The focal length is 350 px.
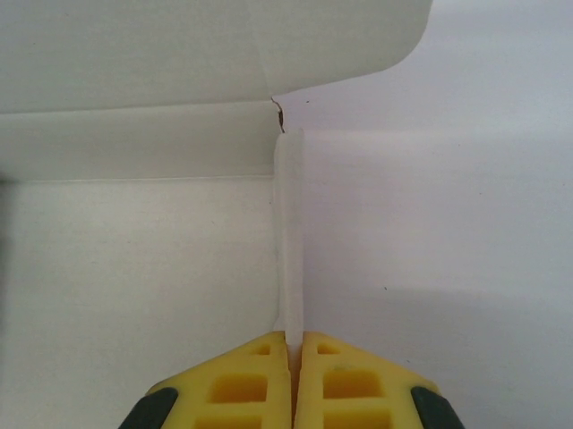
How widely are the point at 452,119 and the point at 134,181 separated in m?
0.15

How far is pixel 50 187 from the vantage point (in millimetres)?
172

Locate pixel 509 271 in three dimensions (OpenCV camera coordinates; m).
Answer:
(0.083, 0.022, 0.130)

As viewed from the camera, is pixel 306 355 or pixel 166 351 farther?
pixel 166 351

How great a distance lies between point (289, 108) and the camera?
0.610 ft

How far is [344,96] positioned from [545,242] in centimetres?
11.4

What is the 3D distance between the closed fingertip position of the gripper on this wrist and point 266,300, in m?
0.04

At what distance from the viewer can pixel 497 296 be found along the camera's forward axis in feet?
0.41

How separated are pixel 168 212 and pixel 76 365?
7.1cm

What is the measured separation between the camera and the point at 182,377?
0.07m

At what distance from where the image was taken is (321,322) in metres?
0.13

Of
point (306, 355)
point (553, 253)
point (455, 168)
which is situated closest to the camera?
point (306, 355)

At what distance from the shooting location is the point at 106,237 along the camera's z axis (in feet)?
0.51

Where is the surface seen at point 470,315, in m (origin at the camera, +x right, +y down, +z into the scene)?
(0.065, 0.036, 0.125)

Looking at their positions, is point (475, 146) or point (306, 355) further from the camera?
point (475, 146)

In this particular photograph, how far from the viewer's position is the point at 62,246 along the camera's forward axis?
0.16 m

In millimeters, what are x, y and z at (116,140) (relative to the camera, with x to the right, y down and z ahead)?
(-67, -29, 136)

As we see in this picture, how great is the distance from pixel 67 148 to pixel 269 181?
0.08 meters

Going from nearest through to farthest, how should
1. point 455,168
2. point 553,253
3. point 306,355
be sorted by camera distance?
point 306,355 < point 553,253 < point 455,168

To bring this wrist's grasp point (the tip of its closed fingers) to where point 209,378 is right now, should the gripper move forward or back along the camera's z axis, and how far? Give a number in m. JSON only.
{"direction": "back", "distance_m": 0.025}

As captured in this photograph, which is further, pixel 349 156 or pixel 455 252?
pixel 349 156

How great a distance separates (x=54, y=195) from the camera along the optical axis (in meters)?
0.17

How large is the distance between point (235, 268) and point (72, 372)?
75mm

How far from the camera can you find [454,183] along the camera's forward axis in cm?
15.1

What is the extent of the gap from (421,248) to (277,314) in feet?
0.20

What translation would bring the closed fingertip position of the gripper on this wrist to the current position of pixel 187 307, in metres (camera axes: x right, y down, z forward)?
(-0.041, 0.002, 0.046)

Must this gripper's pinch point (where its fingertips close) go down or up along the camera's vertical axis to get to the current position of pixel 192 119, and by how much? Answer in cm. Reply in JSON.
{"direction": "up", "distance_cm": 6.9}
